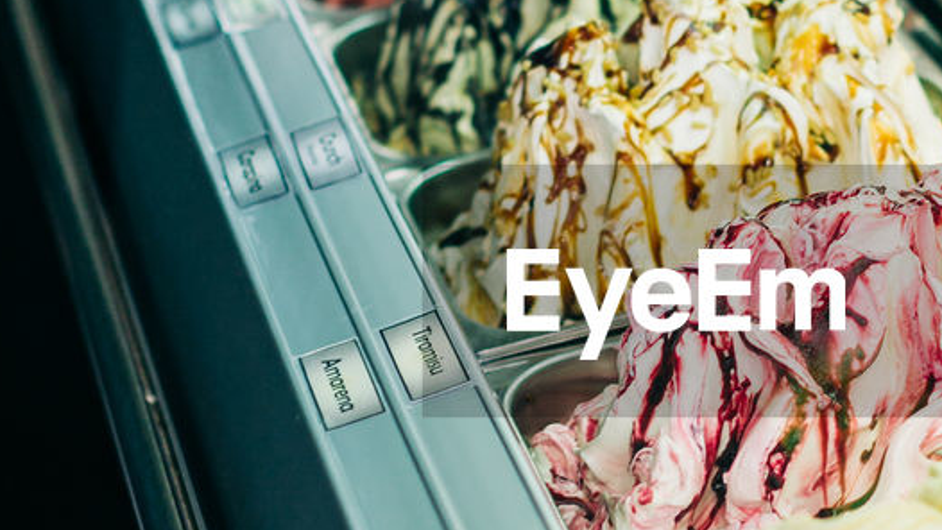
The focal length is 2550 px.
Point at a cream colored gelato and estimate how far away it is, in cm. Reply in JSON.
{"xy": [695, 126], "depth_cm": 126.1}
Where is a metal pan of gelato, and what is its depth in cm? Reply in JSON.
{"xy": [826, 380], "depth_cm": 113.3}
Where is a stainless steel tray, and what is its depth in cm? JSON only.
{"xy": [582, 380], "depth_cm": 122.8}
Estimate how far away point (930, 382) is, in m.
1.141
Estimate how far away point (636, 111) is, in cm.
126.5
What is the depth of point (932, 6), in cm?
144.7
